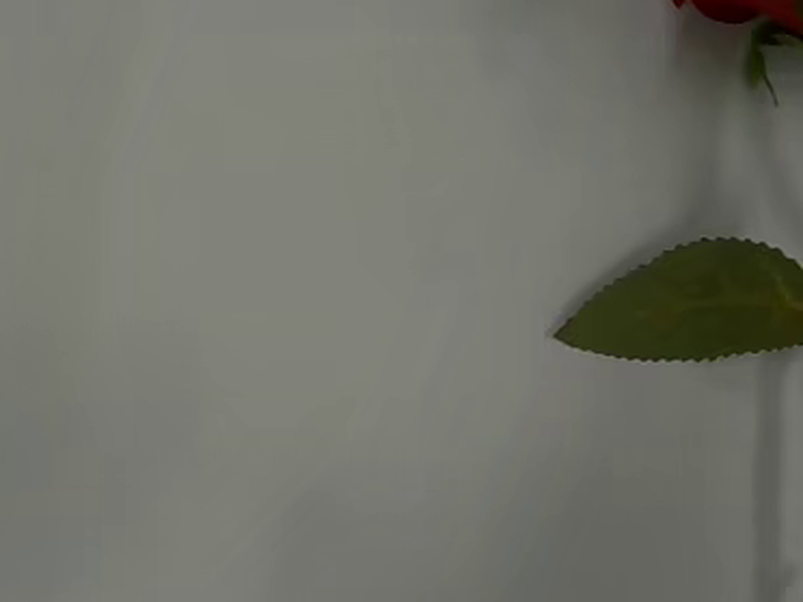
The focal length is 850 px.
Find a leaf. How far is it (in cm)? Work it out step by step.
Position in the image: (693, 298)
Edge pixels: (686, 244), (686, 361)
Size in the image = 361 - 244 = 117 px
Physical size: about 3.0 cm
Distance = focal length * physical size / size in the image = 850 * 3.0 / 117 = 21.8 cm
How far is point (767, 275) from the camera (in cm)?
19.7
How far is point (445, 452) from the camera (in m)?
0.23
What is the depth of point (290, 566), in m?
0.24
